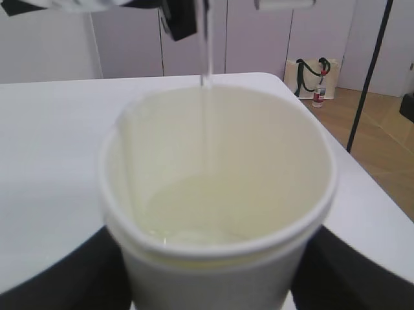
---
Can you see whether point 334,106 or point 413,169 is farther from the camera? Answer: Point 334,106
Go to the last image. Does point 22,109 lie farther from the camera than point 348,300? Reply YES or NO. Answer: YES
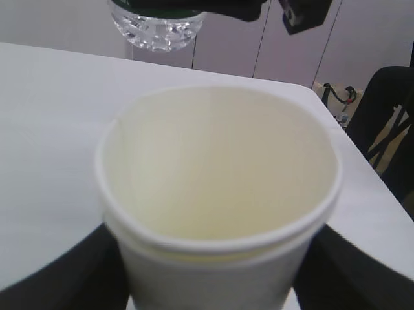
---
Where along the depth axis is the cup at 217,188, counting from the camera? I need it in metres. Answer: 0.14 m
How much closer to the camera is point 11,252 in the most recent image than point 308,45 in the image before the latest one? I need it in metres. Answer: 1.95 m
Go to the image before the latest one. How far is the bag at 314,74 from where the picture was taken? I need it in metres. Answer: 2.17 m
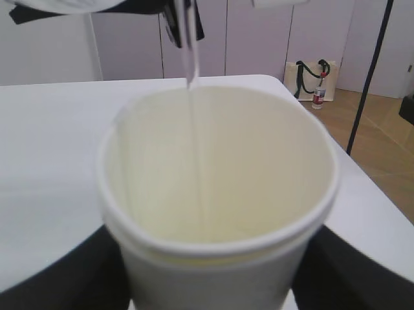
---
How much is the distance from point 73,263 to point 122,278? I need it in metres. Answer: 0.02 m
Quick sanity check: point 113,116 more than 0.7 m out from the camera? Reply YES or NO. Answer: NO
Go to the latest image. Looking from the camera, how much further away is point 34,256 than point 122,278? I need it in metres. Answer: 0.11 m
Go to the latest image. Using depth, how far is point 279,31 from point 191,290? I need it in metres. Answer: 2.16 m
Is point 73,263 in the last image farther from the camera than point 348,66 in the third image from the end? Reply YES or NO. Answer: NO
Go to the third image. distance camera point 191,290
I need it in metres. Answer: 0.07 m
